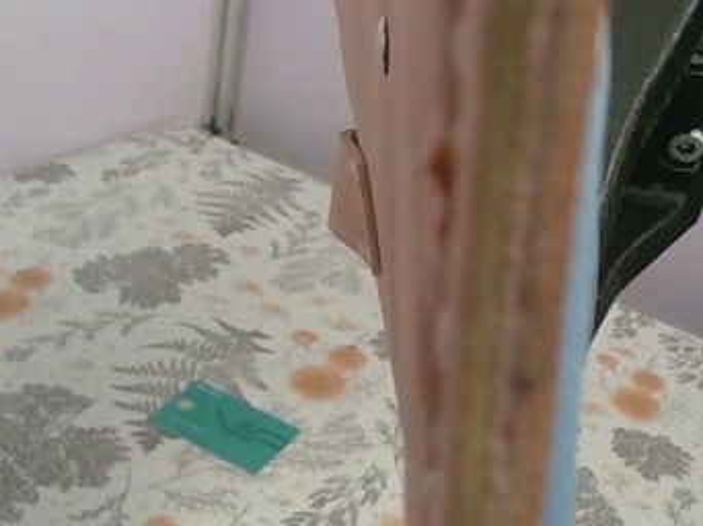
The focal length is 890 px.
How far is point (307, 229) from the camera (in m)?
0.849
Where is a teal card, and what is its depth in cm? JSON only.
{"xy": [208, 418], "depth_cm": 58.7}
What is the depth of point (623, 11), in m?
0.135
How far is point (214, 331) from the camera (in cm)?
67.0
